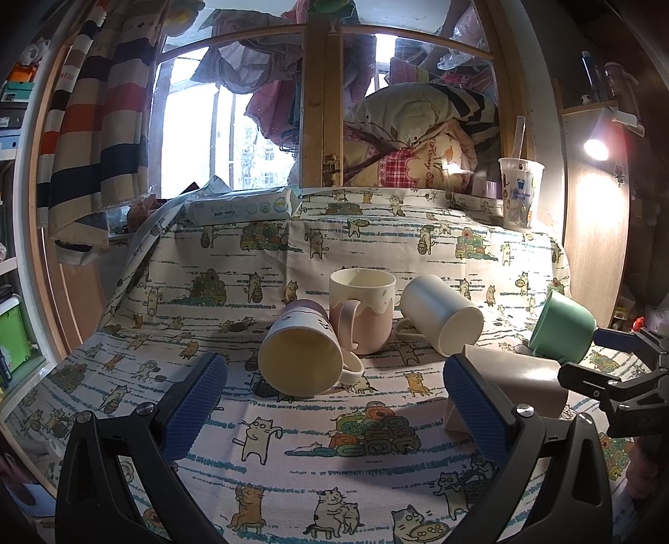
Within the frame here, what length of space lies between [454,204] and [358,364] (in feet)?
1.634

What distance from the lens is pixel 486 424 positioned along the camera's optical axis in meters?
0.065

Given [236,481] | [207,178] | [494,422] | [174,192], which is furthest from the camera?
[207,178]

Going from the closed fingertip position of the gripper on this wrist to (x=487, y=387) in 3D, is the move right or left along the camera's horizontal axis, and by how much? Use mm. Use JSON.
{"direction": "right", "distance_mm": 57}

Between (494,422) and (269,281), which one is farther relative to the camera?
(269,281)

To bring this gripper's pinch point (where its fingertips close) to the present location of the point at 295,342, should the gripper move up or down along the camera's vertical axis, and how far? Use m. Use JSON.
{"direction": "down", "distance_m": 0.020}

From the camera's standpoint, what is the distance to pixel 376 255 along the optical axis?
440 millimetres

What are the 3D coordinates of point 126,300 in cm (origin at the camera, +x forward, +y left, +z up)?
(36.5, 38.7, -3.8)

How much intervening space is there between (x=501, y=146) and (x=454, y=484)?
0.788m

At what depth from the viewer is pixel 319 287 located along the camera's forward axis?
0.438 meters

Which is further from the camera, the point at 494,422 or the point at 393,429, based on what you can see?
the point at 393,429

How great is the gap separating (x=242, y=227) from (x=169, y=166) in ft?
5.096

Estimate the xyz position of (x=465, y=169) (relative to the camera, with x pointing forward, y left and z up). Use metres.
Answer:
(0.602, -0.366, 0.307)

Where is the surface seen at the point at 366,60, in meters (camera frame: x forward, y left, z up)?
(0.841, -0.146, 0.990)

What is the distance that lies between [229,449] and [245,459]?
0.017 metres

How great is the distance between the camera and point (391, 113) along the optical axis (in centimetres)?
54.7

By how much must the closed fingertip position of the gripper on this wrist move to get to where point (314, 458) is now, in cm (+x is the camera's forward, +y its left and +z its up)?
(3.5, 1.5, -10.4)

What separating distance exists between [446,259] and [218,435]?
44.6cm

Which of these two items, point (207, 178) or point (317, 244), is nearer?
point (317, 244)

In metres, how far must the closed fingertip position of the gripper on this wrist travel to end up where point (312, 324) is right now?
0.097

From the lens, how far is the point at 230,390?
0.235 m

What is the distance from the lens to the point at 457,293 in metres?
0.312

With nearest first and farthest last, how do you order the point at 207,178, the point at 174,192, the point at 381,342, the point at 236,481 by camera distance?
the point at 236,481
the point at 381,342
the point at 174,192
the point at 207,178

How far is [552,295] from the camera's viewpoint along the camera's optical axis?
0.832 ft

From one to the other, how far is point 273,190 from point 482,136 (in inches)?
27.17

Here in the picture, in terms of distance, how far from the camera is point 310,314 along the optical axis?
0.256m

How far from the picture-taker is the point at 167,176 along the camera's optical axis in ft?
4.626
